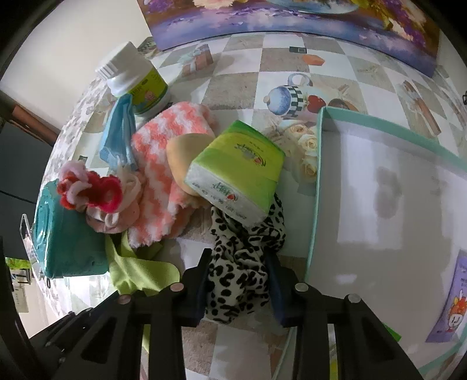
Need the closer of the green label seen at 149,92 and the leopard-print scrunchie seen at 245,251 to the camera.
the leopard-print scrunchie

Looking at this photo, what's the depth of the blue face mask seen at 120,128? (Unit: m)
roughly 0.132m

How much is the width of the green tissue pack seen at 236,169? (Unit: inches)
roughly 1.8in

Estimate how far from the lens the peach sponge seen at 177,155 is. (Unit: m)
roughly 0.108m

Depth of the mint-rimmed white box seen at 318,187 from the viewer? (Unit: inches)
roughly 4.0in

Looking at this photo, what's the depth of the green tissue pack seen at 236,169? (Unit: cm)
roughly 9.1cm

